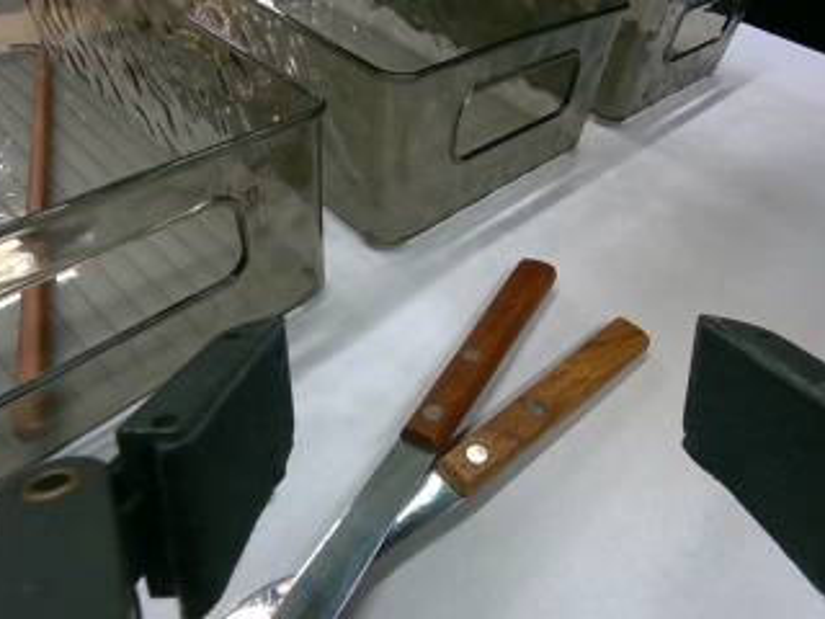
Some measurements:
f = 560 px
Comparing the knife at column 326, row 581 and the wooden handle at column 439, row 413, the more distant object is the wooden handle.
